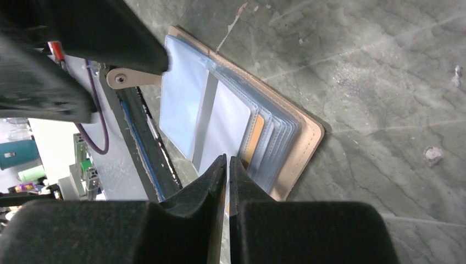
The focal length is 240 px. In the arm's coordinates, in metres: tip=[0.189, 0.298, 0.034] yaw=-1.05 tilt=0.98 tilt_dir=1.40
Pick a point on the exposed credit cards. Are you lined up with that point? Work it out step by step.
Exposed credit cards: at (225, 117)
Spot straight below the gripper: (255, 151)
Error right in the picture ≈ -0.010 m
Error up in the picture ≈ 0.024 m
Picture right, in the arm's axes = (cos(yaw), sin(yaw)) = (cos(-1.05), sin(-1.05)) = (0.498, -0.867)
Picture up, in the arm's axes = (-sin(yaw), cos(yaw)) = (0.867, 0.498)
Move = error right · picture right + error up · picture up = -0.010 · (0.498, -0.867) + 0.024 · (0.867, 0.498) = (0.016, 0.021) m
Goal = tip + move = (0.189, 0.298) + (0.016, 0.021) = (0.205, 0.319) m
Length of the move = √(0.016² + 0.021²) = 0.026 m
Lined up (within 0.02 m)? 0.026 ≥ 0.02, so no
